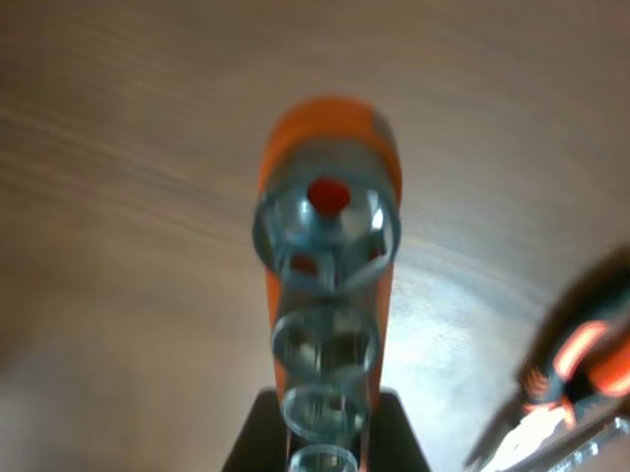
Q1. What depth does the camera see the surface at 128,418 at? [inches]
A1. I'd estimate 11.2 inches.

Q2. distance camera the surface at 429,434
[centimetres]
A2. It's roughly 28.3 centimetres from the lens.

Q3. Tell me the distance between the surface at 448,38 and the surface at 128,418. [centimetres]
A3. Roughly 26.6 centimetres.

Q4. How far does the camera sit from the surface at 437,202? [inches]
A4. Maybe 8.4 inches.

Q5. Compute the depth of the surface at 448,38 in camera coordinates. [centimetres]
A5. It's 18.3 centimetres away.

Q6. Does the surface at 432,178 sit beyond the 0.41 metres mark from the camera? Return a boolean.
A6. false

